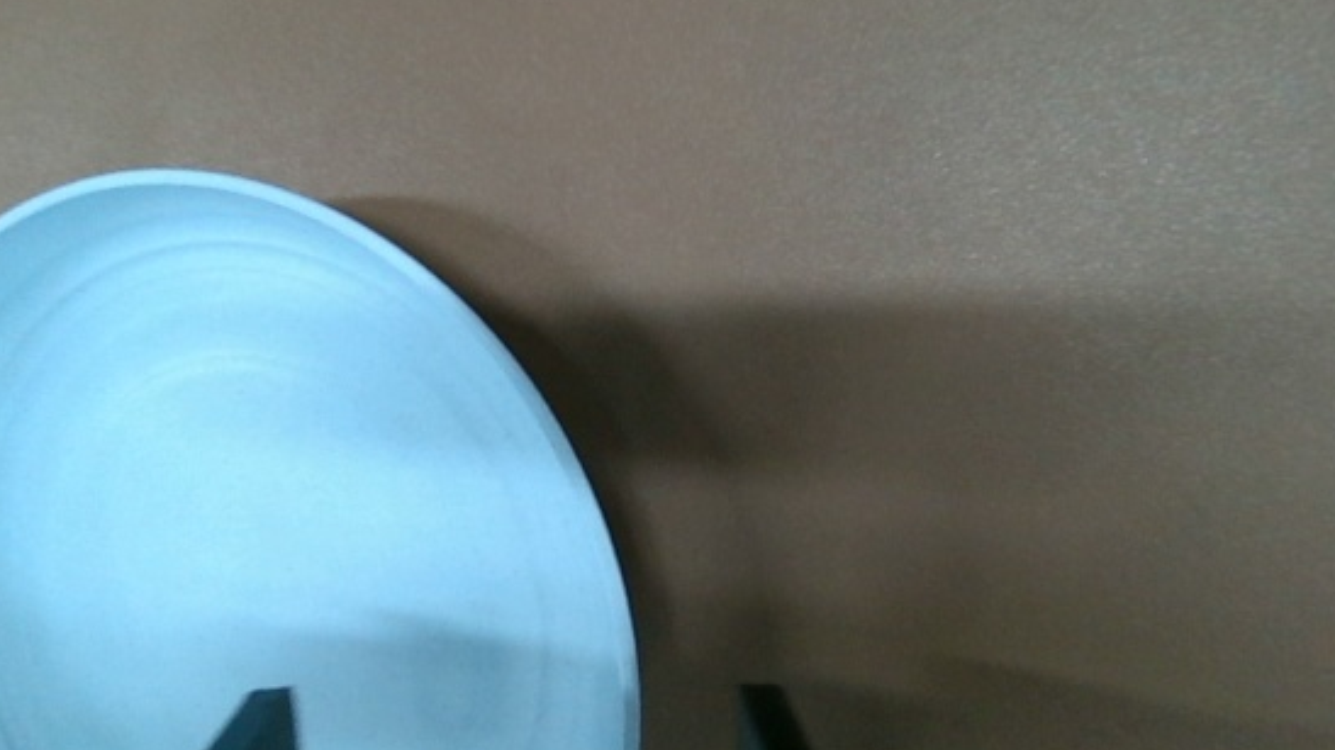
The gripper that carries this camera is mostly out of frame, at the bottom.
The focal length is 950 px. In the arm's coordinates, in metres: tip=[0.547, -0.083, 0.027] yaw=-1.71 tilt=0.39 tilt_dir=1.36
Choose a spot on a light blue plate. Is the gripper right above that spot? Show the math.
Light blue plate: at (191, 446)
Going straight down, the gripper lands at: (581, 655)
Gap right in the image ≈ -0.100 m
Gap up in the image ≈ 0.037 m
Image right, in the arm's axes = (cos(yaw), sin(yaw)) = (cos(-1.71), sin(-1.71)) = (-0.139, -0.990)
Image up, in the arm's axes = (-sin(yaw), cos(yaw)) = (0.990, -0.139)
Move = gap right * image right + gap up * image up = -0.100 * (-0.139, -0.990) + 0.037 * (0.990, -0.139) = (0.051, 0.094) m
Goal = tip + move = (0.547, -0.083) + (0.051, 0.094) = (0.598, 0.011) m
Distance to move = sqrt(0.051^2 + 0.094^2) = 0.107 m
Lined up (within 0.02 m)? 0.107 >= 0.02, so no
